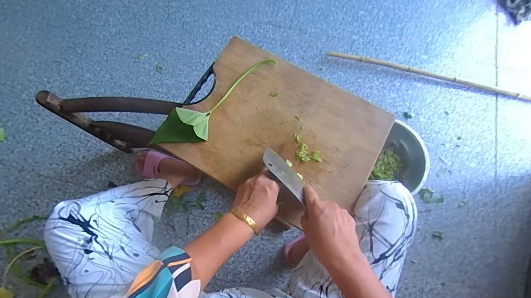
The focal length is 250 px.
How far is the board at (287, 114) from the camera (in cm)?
51.3
